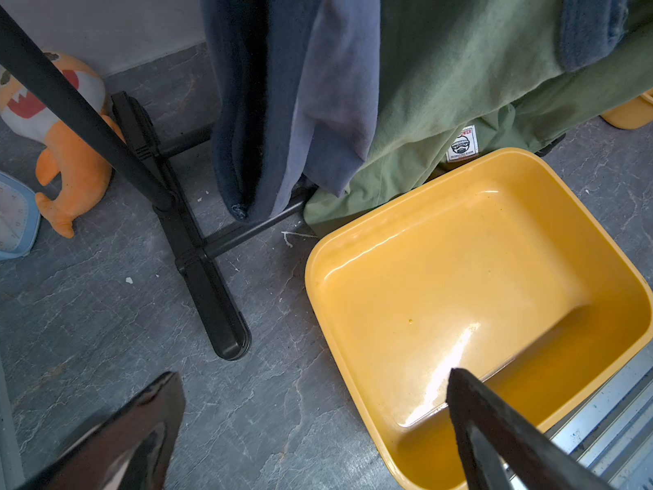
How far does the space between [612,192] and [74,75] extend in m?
0.80

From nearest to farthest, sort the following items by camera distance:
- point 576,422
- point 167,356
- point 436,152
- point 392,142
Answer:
point 392,142 → point 436,152 → point 167,356 → point 576,422

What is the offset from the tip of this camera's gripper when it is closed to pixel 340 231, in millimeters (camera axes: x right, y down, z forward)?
(20, -61, 210)

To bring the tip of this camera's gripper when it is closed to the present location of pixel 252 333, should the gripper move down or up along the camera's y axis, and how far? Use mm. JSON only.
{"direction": "down", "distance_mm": 53}

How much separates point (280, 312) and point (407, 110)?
0.838 ft

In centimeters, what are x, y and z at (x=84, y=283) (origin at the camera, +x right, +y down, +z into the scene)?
(-30.2, 4.5, 33.0)

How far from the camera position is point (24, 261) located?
331mm

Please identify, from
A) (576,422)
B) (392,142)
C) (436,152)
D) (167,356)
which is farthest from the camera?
(576,422)

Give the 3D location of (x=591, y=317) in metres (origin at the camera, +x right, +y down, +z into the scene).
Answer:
(0.330, 0.085, 0.361)

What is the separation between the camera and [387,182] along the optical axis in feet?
1.03

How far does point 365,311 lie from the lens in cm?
35.0

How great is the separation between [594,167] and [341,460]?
56.6 cm

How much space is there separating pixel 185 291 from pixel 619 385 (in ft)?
1.80

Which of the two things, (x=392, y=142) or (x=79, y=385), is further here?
(x=79, y=385)

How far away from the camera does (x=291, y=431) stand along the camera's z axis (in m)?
0.31

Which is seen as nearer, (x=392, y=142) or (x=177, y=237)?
(x=392, y=142)

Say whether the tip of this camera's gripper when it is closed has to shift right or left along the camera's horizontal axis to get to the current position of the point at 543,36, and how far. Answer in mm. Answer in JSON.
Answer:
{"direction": "right", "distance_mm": 105}

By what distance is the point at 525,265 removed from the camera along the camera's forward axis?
1.285 ft

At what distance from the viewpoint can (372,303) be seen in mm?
354

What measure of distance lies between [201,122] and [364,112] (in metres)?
0.37

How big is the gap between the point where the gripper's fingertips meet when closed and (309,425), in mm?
257

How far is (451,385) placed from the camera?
0.10 metres

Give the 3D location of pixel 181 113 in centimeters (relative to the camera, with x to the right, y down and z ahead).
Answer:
(-23.0, -19.5, 41.7)

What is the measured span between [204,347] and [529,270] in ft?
1.43

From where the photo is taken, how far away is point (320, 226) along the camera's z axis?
0.36m

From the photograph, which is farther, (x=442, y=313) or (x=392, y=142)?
(x=442, y=313)

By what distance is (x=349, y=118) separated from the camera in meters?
0.15
